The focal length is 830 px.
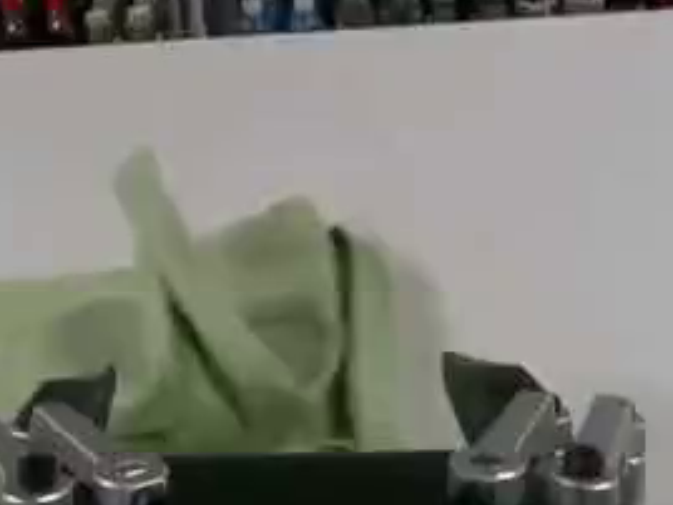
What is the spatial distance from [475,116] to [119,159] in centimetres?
20.5

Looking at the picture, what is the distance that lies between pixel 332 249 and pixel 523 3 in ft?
3.428

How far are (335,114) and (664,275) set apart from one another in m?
0.213

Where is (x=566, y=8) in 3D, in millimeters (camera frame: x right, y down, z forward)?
(351, -375, 1294)

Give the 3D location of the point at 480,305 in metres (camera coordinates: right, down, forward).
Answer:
(0.058, 0.021, 0.348)

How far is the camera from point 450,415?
0.299 metres

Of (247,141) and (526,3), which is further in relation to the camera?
(526,3)

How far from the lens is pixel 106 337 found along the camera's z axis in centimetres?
31.5

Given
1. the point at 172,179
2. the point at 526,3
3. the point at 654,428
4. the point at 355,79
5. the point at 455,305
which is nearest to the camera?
the point at 654,428

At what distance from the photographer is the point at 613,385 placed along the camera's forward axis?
0.310 metres

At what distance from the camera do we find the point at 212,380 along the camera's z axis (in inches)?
11.76

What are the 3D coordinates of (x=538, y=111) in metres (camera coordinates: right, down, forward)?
(0.115, -0.081, 0.486)

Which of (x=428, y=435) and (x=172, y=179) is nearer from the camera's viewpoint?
(x=428, y=435)

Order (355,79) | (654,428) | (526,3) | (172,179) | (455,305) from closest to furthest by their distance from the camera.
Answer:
(654,428), (455,305), (172,179), (355,79), (526,3)

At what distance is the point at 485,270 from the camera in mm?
367

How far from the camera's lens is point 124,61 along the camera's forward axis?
574 millimetres

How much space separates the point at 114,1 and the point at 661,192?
1144 millimetres

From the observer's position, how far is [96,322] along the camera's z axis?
1.058 ft

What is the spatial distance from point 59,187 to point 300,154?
0.132 metres

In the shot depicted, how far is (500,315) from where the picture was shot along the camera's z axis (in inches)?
13.50

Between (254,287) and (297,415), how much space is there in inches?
2.55

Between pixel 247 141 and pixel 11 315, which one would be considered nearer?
pixel 11 315

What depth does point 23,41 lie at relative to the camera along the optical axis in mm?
1305
